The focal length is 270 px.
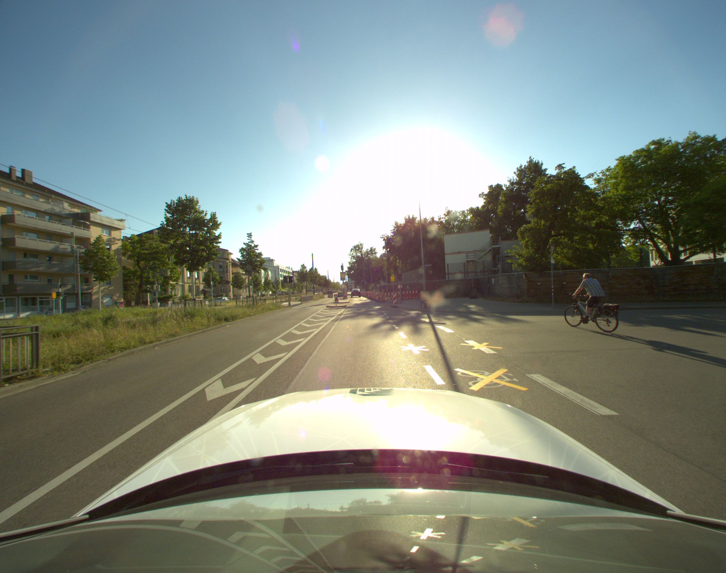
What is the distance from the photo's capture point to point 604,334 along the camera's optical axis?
25.8 feet

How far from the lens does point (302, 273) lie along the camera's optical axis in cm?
4285

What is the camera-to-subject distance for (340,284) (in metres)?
38.4

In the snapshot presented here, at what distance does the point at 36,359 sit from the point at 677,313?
20.9 m

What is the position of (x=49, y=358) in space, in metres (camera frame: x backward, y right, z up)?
(-6.49, -7.61, -1.74)

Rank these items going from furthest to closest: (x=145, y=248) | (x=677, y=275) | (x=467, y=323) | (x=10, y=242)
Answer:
(x=145, y=248) → (x=10, y=242) → (x=677, y=275) → (x=467, y=323)

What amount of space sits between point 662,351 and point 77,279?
6147 cm

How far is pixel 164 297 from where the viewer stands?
55386mm

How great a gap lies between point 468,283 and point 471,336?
963 inches

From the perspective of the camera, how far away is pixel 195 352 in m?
7.04

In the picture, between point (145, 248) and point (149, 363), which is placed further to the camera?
point (145, 248)

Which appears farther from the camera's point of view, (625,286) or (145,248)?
(145,248)

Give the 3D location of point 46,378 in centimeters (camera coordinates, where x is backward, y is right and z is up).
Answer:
(-515, -609, -175)

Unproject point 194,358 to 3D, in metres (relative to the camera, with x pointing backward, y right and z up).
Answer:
(-6.41, -4.10, -1.72)

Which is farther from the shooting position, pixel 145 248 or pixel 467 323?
pixel 145 248

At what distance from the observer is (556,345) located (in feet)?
21.6

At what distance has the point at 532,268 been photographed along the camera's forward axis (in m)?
19.1

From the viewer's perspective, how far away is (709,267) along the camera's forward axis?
1570 cm

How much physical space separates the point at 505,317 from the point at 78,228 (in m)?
59.4

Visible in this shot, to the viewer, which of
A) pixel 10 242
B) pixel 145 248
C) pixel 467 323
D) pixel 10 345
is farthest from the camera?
pixel 145 248

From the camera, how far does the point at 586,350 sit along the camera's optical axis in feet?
20.0

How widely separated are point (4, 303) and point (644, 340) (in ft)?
186

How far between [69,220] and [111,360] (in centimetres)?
5078
